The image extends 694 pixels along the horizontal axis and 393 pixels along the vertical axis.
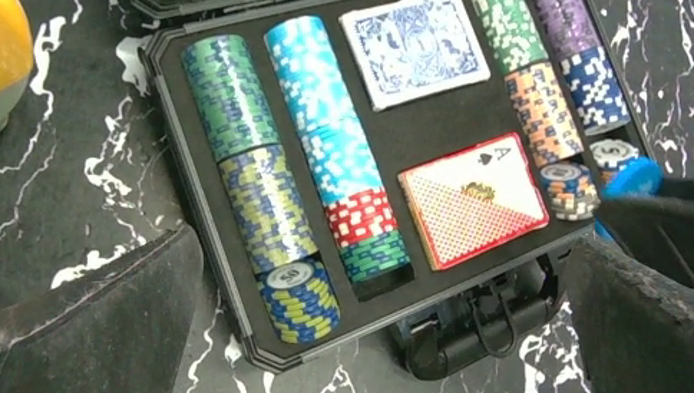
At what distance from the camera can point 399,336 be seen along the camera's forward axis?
390mm

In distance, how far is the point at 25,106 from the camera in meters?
0.38

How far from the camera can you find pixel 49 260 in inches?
14.77

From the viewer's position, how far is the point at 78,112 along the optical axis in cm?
39.1

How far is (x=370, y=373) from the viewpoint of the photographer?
0.42 meters

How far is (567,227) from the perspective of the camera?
1.393 ft

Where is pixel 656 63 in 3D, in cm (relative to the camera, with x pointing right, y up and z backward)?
(28.3, 12.1, -54.4)

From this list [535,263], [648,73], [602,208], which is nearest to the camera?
[602,208]

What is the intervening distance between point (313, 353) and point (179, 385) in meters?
0.09

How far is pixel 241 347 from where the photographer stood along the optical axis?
1.212 feet

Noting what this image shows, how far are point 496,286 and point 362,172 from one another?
120mm

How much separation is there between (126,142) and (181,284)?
0.918 ft

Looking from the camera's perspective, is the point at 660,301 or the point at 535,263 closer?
the point at 660,301

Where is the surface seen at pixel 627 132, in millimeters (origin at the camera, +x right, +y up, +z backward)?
(215, 49, -459)

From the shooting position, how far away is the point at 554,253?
16.57 inches

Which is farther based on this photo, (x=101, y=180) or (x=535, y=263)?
(x=535, y=263)

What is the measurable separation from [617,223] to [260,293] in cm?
19.7

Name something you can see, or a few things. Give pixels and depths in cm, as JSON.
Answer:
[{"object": "blue-backed deck", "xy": [416, 50], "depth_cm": 40.2}, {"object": "red-backed deck", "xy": [476, 198], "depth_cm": 39.8}]
